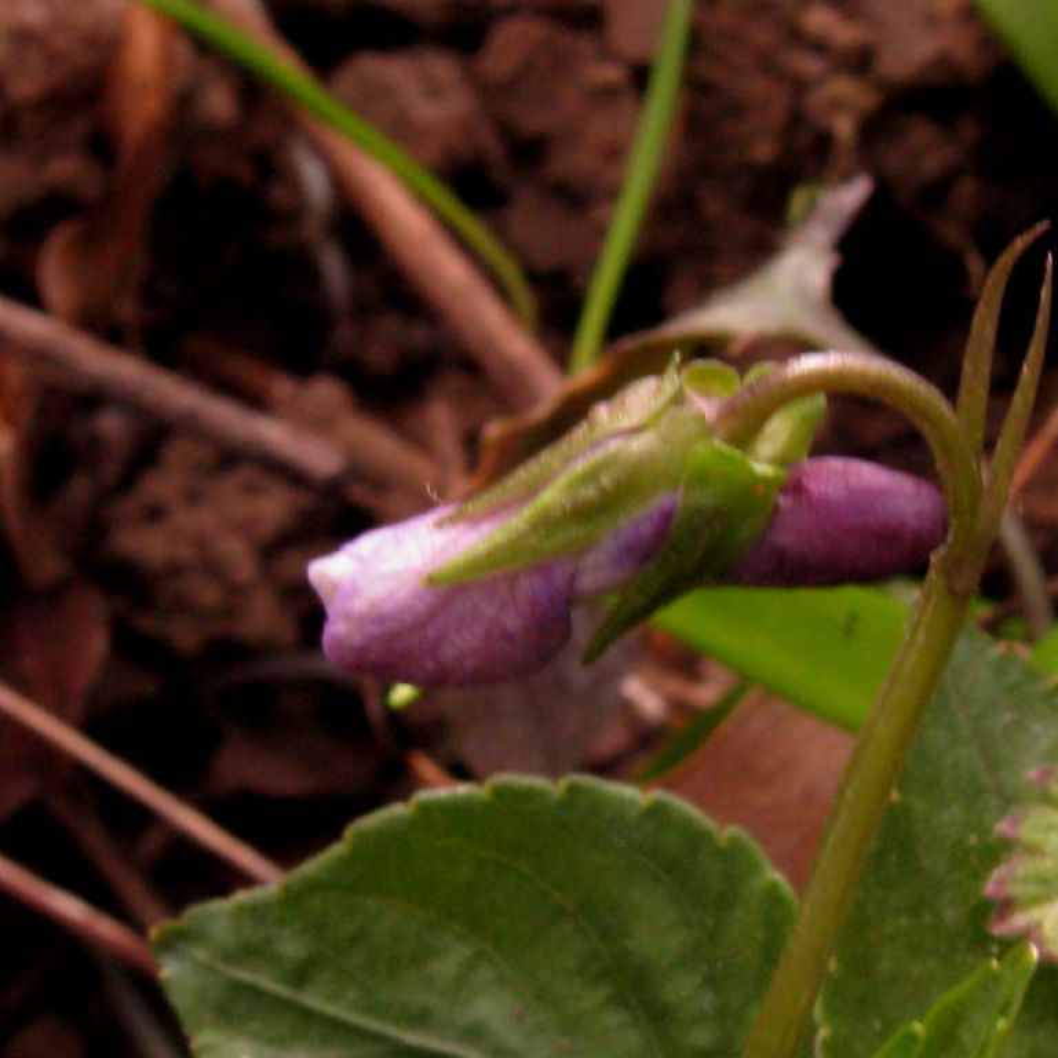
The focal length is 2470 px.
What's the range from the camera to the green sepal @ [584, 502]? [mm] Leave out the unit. 61
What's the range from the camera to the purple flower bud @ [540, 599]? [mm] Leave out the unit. 61
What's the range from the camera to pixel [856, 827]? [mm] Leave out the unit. 63
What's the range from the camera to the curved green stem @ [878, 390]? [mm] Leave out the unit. 60
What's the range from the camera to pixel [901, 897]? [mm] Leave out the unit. 72
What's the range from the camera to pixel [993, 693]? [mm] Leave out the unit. 75
